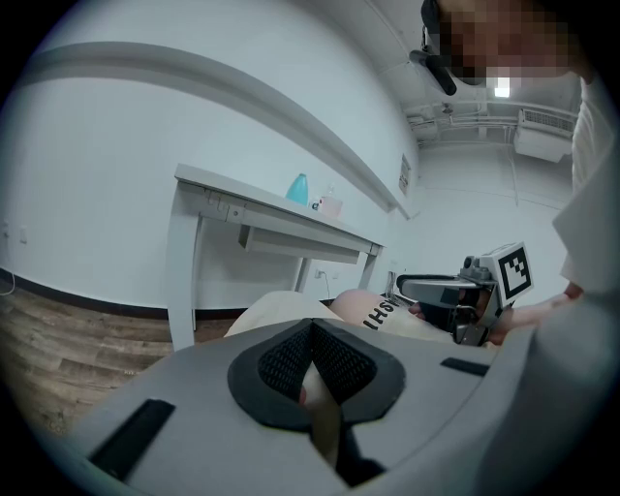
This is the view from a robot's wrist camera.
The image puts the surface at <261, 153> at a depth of 800 millimeters.
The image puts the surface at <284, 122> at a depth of 827 millimeters.
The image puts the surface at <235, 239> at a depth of 835 millimeters.
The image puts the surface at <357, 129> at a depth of 1055 millimeters.
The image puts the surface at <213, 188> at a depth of 218 millimeters.
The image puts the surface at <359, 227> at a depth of 1607 millimeters.
